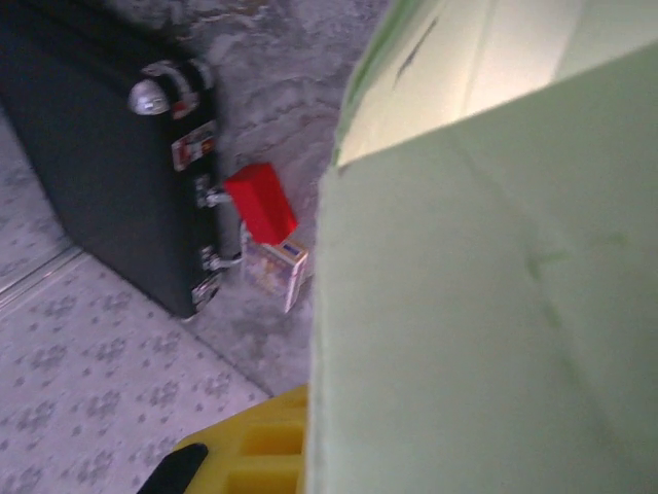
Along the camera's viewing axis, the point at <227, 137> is 32.3 cm out.
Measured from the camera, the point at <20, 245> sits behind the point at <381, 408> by 54.8 cm.
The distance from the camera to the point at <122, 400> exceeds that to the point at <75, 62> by 37.6 cm.
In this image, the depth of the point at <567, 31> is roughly 16.2 cm.
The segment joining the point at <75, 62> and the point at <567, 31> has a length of 27.8 cm.
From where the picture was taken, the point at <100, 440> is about 59.3 cm away.
